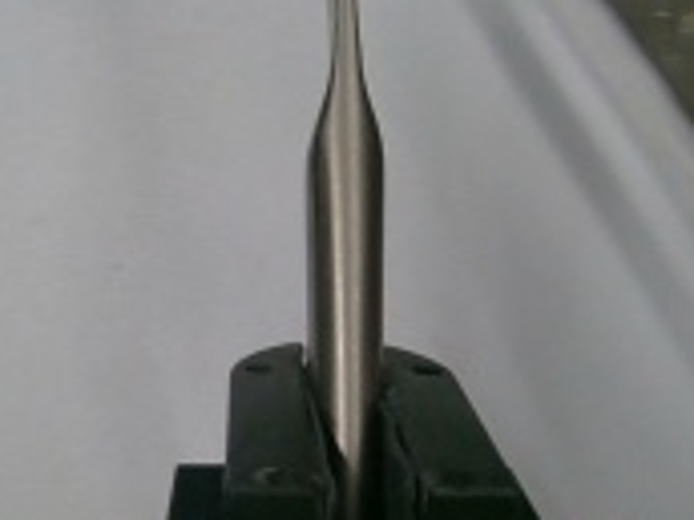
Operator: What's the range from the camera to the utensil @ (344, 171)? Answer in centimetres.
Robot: Roughly 10 centimetres from the viewpoint.
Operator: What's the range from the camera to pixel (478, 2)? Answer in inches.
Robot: It's roughly 9 inches from the lens.
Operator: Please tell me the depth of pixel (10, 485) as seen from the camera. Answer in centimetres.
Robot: 16 centimetres.
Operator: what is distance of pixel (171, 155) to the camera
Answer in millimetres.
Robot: I'd estimate 201 millimetres.
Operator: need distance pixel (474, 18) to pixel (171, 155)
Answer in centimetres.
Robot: 8 centimetres
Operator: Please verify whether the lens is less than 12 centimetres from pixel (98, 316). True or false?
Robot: False.
